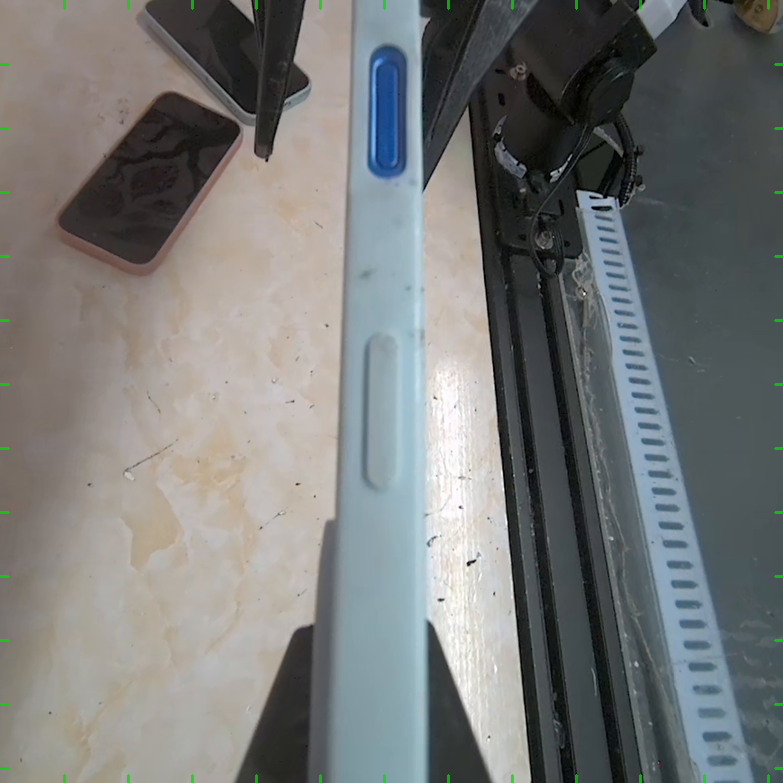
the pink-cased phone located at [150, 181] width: 7.5cm
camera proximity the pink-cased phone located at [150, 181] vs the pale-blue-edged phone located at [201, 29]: the pink-cased phone
